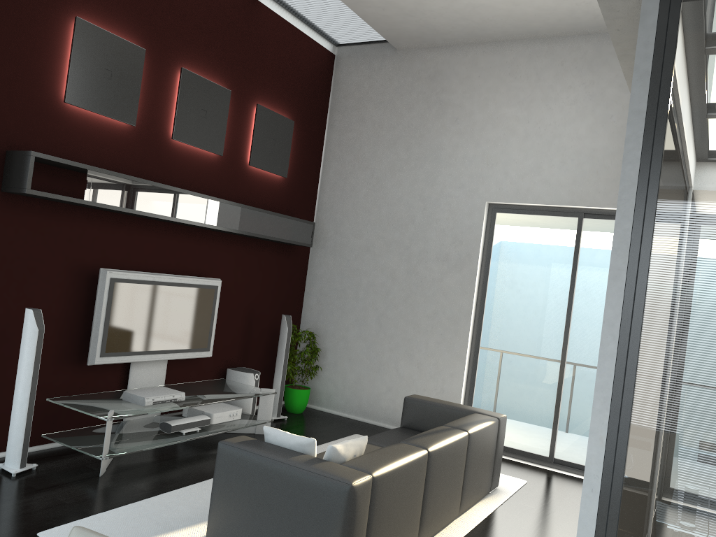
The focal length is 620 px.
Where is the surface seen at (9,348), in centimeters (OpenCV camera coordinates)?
(-263, 60, 468)

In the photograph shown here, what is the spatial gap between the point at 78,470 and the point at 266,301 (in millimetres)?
3061

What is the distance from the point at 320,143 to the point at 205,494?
4777mm

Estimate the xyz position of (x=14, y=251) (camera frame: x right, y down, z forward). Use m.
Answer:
(-2.57, -0.13, 4.63)

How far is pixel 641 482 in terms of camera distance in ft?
5.94

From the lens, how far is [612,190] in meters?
6.20

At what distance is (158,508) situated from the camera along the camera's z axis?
4.09 m

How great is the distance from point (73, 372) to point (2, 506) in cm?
147

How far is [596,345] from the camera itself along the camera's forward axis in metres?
6.28

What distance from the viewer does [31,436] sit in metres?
4.90

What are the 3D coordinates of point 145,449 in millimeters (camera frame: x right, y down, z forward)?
(-1672, 1424, 4884)

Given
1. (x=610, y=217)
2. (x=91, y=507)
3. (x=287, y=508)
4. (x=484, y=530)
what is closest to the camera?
(x=287, y=508)

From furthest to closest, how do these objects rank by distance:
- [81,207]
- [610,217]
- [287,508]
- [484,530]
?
[610,217]
[81,207]
[484,530]
[287,508]

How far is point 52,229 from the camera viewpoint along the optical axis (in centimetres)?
488

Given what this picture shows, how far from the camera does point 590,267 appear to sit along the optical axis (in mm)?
6372

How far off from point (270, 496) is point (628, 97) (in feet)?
17.0

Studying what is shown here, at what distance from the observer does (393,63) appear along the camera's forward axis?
756 cm

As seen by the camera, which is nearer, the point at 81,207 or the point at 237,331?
the point at 81,207

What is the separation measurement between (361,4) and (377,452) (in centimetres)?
470

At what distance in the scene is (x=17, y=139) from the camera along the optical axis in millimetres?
4563

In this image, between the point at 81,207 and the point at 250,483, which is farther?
the point at 81,207

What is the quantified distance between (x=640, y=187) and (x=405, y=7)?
202 inches
